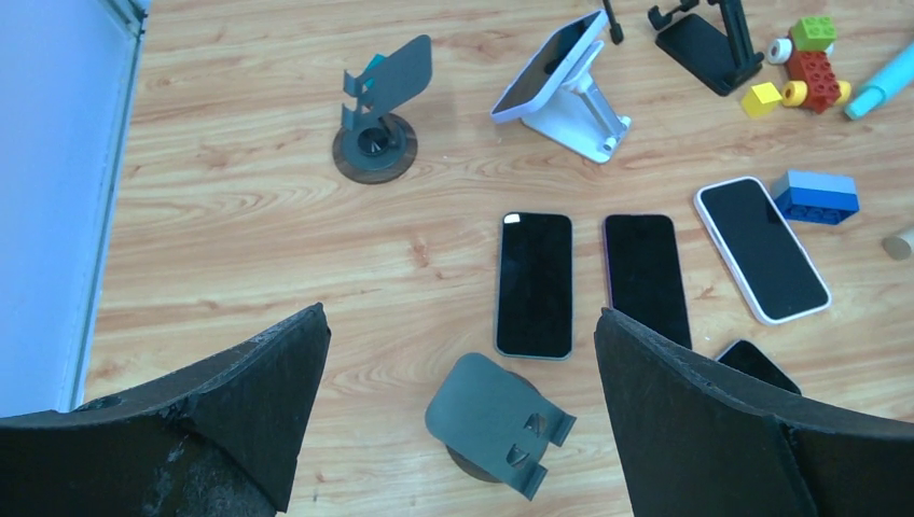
<question>State the distance between the gripper fingertips and the phone at (535, 336). Use cm. Return JSON.</question>
<answer>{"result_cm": 29}</answer>
